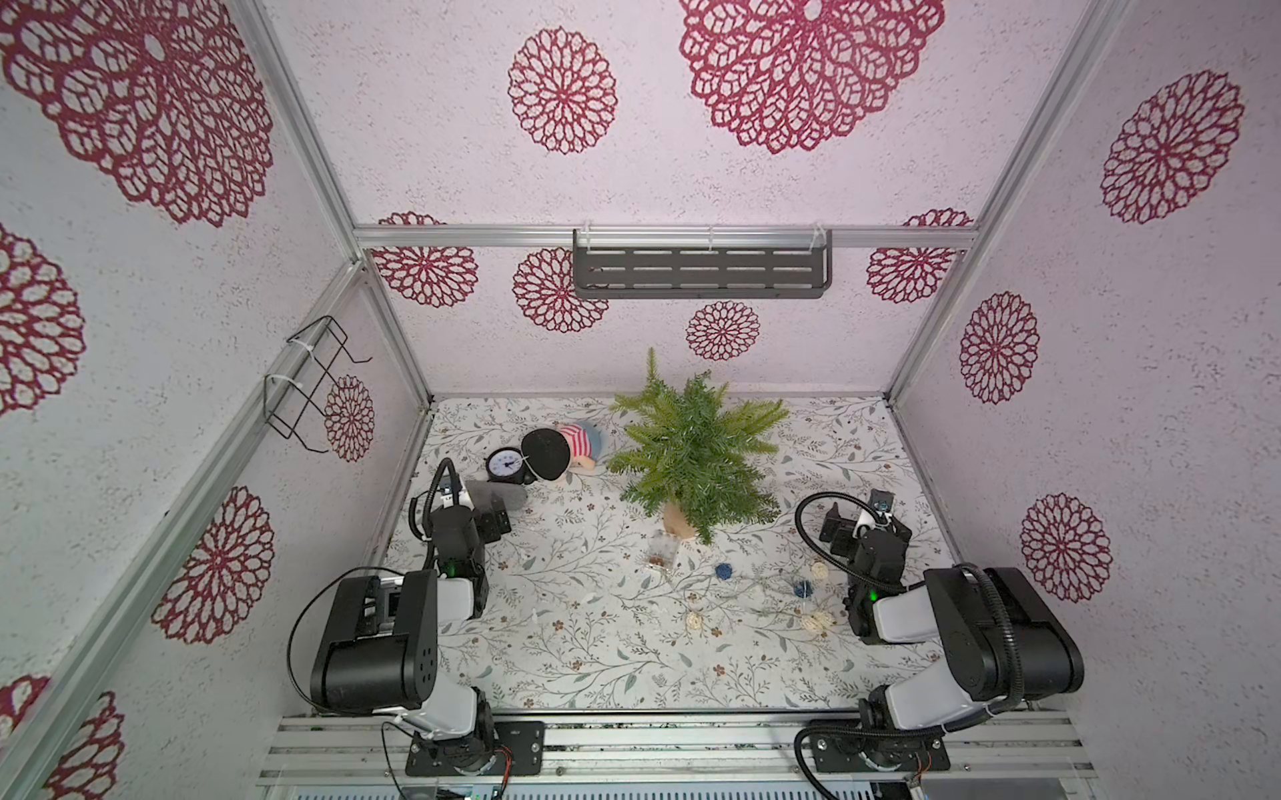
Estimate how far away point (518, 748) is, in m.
0.751
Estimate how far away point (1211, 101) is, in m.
0.585
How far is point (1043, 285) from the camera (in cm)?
82.4
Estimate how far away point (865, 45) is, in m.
0.739
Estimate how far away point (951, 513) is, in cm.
108.1
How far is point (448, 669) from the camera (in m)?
0.834
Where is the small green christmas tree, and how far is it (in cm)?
(696, 453), 75.8 cm
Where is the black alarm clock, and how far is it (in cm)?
(503, 464), 107.7 cm
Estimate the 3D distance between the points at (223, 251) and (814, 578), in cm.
106.1
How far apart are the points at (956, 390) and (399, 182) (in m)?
1.155
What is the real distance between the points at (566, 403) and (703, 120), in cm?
66.4
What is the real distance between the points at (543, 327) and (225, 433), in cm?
62.4
